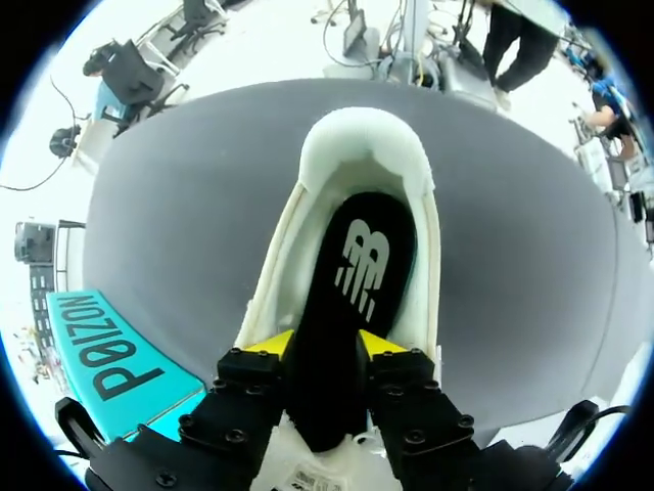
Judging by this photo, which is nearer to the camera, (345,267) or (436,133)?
(345,267)

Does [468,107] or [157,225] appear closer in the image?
[468,107]

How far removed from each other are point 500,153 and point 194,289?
353 millimetres

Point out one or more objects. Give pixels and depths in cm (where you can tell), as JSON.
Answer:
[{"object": "black insole", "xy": [364, 255], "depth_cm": 12.6}, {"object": "white shoe", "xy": [360, 154]}]

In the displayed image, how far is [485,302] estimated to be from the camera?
0.149 metres

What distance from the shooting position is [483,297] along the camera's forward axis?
150 mm

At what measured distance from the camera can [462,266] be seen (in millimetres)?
156

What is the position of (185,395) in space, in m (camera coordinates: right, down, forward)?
(-0.160, 0.161, 0.161)

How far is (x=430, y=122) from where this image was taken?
165 mm

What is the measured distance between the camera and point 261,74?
44.04 inches

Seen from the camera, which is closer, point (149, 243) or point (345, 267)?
point (345, 267)

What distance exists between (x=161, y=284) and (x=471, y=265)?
0.340 m

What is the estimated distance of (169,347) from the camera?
209 millimetres

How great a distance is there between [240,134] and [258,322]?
0.204m

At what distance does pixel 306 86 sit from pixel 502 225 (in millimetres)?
249

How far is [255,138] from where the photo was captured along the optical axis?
0.197 metres

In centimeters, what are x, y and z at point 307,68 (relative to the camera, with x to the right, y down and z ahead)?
(-14.5, -123.0, 105.3)

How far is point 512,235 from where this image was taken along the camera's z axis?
146 millimetres
